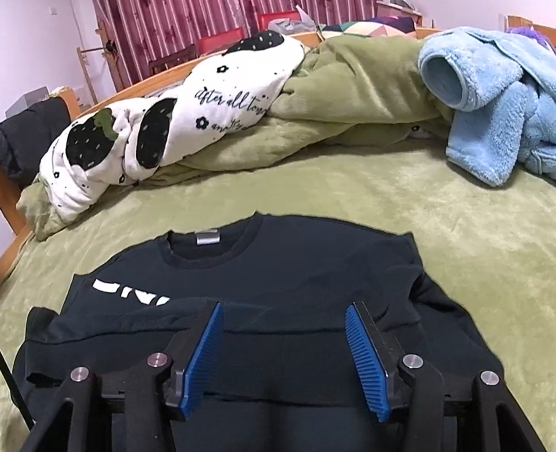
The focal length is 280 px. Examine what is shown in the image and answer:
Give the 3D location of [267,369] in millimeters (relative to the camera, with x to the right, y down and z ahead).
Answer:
(-8, 102, 177)

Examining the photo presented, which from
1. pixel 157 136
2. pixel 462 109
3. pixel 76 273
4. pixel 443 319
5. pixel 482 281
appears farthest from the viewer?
pixel 157 136

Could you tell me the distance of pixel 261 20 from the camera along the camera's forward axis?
163.2 centimetres

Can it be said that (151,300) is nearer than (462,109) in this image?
Yes

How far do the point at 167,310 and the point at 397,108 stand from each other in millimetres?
494

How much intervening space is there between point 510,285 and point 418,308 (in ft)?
0.494

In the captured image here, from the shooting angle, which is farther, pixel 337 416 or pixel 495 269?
pixel 495 269

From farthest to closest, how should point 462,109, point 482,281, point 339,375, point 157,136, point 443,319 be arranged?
point 157,136, point 462,109, point 482,281, point 443,319, point 339,375

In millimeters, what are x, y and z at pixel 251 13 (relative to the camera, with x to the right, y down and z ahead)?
(-221, -1680, 1681)

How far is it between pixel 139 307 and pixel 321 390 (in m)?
0.252

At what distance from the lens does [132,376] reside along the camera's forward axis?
6.5 cm

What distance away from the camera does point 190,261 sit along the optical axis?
374 millimetres

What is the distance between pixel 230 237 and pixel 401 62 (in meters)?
0.423

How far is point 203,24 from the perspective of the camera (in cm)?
170.2

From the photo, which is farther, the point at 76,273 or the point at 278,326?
the point at 76,273

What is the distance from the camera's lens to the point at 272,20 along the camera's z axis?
1581mm

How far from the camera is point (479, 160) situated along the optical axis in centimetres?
35.6

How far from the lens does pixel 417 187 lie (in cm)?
40.6

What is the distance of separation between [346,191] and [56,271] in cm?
62.6

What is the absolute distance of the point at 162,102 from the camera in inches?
22.11

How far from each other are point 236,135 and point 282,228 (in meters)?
0.273

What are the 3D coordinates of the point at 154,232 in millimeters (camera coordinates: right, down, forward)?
(-227, 11, 471)

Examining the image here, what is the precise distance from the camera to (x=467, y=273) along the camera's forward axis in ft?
0.853
